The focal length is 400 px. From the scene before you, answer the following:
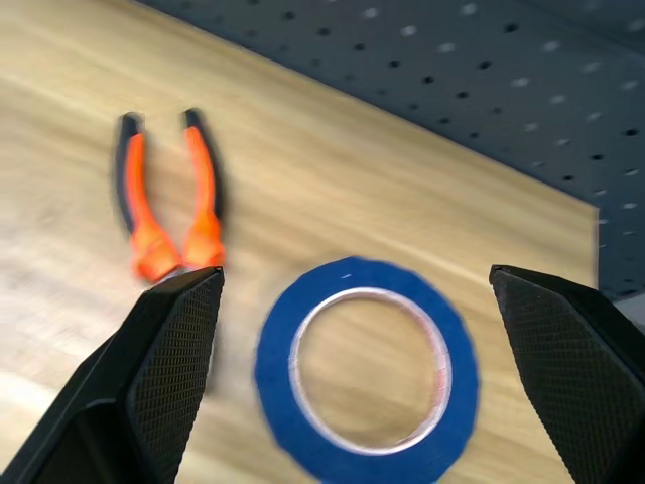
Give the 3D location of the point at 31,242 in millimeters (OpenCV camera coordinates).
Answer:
(-139, 0, 190)

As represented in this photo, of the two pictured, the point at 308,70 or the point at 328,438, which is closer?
the point at 328,438

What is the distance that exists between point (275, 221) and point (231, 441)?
0.114 meters

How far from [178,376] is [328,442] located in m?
0.132

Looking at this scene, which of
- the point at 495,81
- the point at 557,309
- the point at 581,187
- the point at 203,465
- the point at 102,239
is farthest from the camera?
the point at 581,187

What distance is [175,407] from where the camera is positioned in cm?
7.1

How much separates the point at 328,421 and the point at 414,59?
0.697 feet

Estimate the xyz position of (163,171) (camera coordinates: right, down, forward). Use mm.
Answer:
(-87, -39, 223)

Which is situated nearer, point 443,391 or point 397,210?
point 443,391

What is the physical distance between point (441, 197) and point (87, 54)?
0.245 metres

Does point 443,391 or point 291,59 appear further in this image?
point 291,59

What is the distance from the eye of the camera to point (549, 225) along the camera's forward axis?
282 millimetres

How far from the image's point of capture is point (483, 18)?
210 millimetres

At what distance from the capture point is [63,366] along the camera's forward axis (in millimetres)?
172

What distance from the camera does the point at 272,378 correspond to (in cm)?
18.8

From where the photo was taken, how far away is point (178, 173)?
0.225 meters

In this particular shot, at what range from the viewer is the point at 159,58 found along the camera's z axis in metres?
0.258

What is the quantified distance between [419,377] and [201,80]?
22.6 cm

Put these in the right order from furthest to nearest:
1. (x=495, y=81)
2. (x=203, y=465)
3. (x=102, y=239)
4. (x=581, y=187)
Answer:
1. (x=581, y=187)
2. (x=495, y=81)
3. (x=102, y=239)
4. (x=203, y=465)

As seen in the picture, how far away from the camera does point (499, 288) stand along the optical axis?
101mm

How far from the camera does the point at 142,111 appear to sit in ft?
0.780

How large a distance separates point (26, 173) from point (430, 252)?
22.9 cm

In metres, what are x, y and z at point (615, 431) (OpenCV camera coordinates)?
(0.046, 0.029, 0.061)
